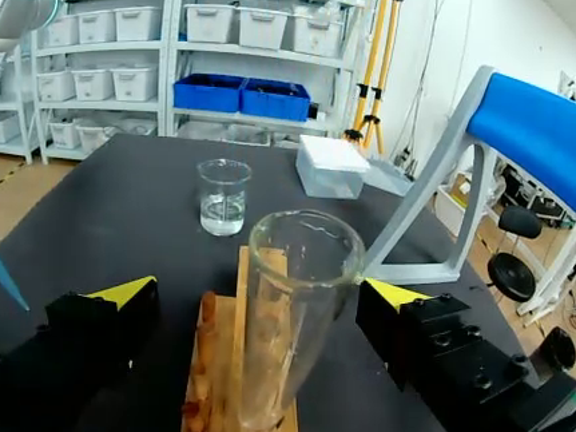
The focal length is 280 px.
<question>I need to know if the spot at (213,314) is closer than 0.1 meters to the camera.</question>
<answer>no</answer>
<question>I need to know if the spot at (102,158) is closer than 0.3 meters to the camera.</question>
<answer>no</answer>
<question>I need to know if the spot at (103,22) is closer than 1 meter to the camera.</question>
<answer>no</answer>
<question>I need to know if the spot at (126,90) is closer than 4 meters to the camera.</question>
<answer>yes</answer>
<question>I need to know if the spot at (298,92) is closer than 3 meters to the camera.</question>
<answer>yes</answer>
